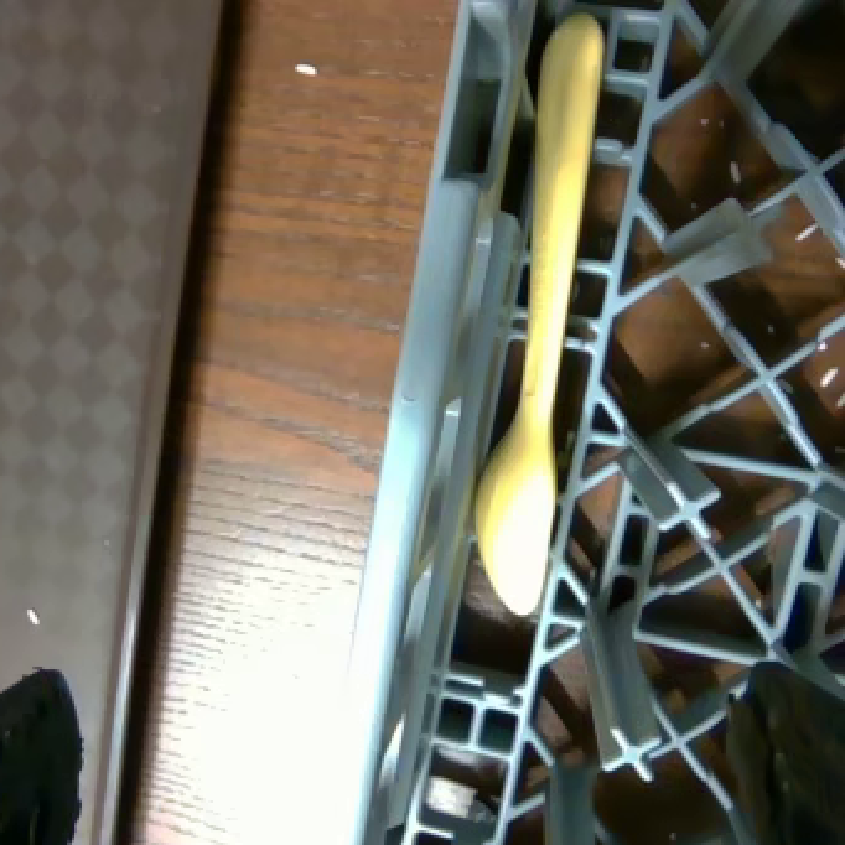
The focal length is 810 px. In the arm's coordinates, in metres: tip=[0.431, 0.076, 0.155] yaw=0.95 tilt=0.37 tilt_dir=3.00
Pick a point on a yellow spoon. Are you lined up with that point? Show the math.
Yellow spoon: at (516, 491)
Spot straight below the gripper: (476, 520)
Gap right in the image ≈ 0.012 m
Gap up in the image ≈ 0.010 m
Image right, in the arm's axes = (cos(yaw), sin(yaw)) = (cos(0.95), sin(0.95)) = (0.582, 0.813)
Image up, in the arm's axes = (-sin(yaw), cos(yaw)) = (-0.813, 0.582)
Move = gap right × image right + gap up × image up = 0.012 × (0.582, 0.813) + 0.010 × (-0.813, 0.582) = (-0.001, 0.016) m
Target = tip + move = (0.431, 0.076) + (-0.001, 0.016) = (0.430, 0.092) m
Distance to move = √((-0.001)² + 0.016²) = 0.016 m
Lined up (within 0.02 m)? 0.016 < 0.02, so yes
